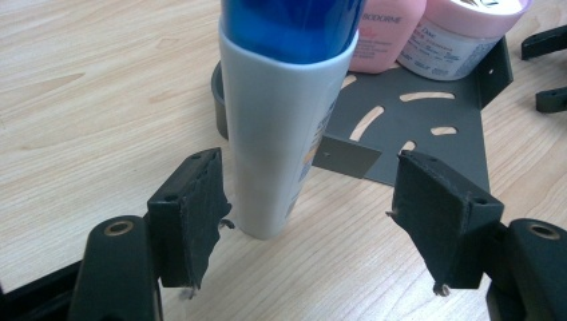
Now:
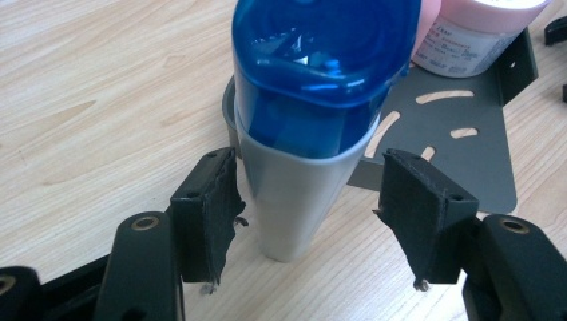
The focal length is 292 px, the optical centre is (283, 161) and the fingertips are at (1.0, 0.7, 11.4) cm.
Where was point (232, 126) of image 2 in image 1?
[221, 102]
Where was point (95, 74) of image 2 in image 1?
[87, 48]
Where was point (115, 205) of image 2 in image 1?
[95, 173]
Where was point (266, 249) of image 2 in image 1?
[244, 226]
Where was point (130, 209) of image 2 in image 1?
[110, 178]
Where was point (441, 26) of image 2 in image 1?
[426, 27]
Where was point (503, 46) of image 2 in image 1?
[483, 51]
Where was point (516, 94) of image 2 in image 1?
[494, 97]
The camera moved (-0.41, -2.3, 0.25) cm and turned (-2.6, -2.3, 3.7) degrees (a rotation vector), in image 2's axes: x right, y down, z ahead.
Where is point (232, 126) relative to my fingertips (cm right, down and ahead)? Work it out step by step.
In image 1: (221, 102)
Lens distortion: small
Corrected for the turn = (221, 102) rotated by (2.6, 2.3, -3.7) degrees = (228, 92)
Parallax in y = 92 - 126 = -34 px
Pixels from centre = 92 - 161 = -69 px
Depth = (focal length · move down - pixels from centre · move ahead) / parallax = (292 · (-2.3) - (-69) · 0.25) / (-34) = (-671.6 - (-17.25)) / (-34) = -654.35 / (-34) = 19.2 cm
Right of the camera = (x - centre x) · depth / focal length = (232 - 283) · 19.2 / 292 = -3.4 cm
Down from the camera = (y - centre y) · depth / focal length = (126 - 161) · 19.2 / 292 = -2.3 cm
From the fingertips = (right, down, depth) - fingertips = (-3.4, -2.3, 19.2) - (1.0, 0.7, 11.4) = (-4.4, -3.0, 7.8) cm
Would closing now pinch that exact spot? no
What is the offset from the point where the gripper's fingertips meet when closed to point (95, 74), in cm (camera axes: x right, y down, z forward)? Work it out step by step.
In image 1: (87, 48)
Lens distortion: small
Corrected for the turn = (87, 48) rotated by (2.6, 2.3, -3.7) degrees = (93, 48)
Parallax in y = 48 - 74 = -26 px
Pixels from centre = 48 - 161 = -113 px
Depth = (focal length · move down - pixels from centre · move ahead) / parallax = (292 · (-2.3) - (-113) · 0.25) / (-26) = (-671.6 - (-28.25)) / (-26) = -643.35 / (-26) = 24.7 cm
Right of the camera ≈ -16.1 cm
Down from the camera ≈ -7.5 cm
From the fingertips = (right, down, depth) - fingertips = (-16.1, -7.5, 24.7) - (1.0, 0.7, 11.4) = (-17.1, -8.2, 13.3) cm
Would closing now pinch that exact spot? no
